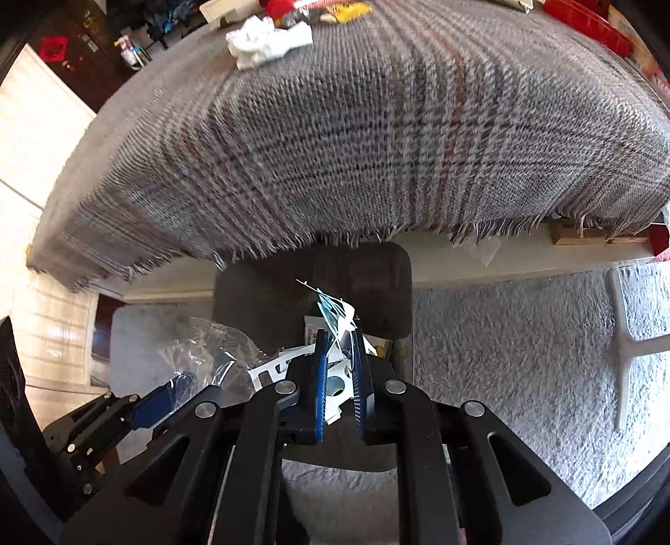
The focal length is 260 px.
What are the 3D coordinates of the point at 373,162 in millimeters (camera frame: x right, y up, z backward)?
(19, 55, -118)

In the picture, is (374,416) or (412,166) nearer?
(374,416)

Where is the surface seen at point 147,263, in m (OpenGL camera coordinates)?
(-0.211, 0.013, -0.235)

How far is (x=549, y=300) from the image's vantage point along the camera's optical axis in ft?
1.154

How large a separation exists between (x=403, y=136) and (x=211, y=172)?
98 millimetres

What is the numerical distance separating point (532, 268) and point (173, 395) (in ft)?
1.691

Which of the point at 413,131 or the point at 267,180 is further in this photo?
the point at 267,180

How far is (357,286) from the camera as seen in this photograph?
211 mm

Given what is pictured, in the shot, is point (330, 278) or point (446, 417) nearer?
point (446, 417)

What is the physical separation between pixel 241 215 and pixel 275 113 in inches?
3.34

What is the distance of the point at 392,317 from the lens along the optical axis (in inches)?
7.78

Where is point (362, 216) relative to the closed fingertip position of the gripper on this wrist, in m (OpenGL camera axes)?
(0.017, 0.075, -0.036)

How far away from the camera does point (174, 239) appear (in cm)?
17.9

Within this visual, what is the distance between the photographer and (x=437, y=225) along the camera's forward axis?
0.174m

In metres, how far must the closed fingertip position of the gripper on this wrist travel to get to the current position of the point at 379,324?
0.076

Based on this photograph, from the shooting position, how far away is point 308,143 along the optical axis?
106mm

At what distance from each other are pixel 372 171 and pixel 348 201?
2.9 cm

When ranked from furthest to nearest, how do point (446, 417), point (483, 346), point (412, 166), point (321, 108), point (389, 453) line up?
point (483, 346) → point (389, 453) → point (412, 166) → point (321, 108) → point (446, 417)

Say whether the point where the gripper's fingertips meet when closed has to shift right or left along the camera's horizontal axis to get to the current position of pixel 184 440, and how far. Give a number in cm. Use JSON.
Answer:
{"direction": "left", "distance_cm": 4.3}

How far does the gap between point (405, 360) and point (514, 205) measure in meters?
0.139

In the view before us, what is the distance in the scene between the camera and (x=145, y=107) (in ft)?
0.435

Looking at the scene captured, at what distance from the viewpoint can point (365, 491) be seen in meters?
0.333

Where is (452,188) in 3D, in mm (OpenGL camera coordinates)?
(68, 50, -132)

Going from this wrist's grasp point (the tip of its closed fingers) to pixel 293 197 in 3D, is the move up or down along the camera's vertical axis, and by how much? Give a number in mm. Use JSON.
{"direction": "up", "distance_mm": 82}

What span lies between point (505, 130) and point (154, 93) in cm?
26.2

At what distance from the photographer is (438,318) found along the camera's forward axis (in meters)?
0.398

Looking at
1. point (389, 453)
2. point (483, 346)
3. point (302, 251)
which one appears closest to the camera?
point (389, 453)
